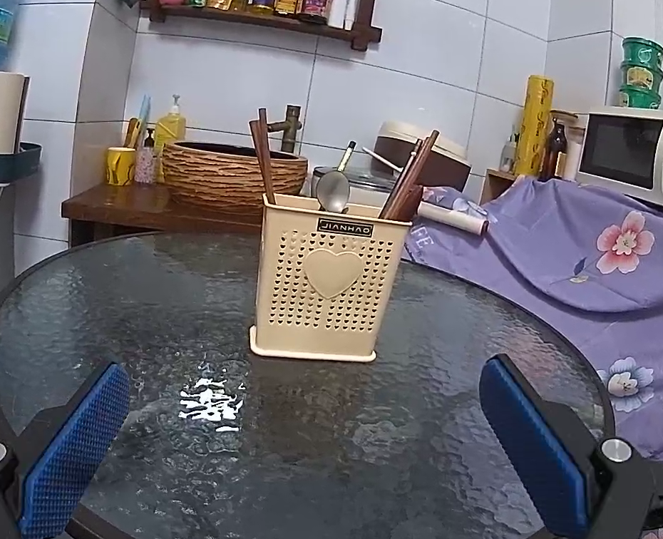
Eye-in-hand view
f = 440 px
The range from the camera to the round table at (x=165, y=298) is 21 in.
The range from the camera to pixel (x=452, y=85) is 56 in.
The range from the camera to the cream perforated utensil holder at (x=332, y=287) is 17 in.
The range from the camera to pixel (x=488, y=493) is 12 in.
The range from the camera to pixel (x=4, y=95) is 25 in.
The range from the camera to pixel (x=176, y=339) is 17 in.
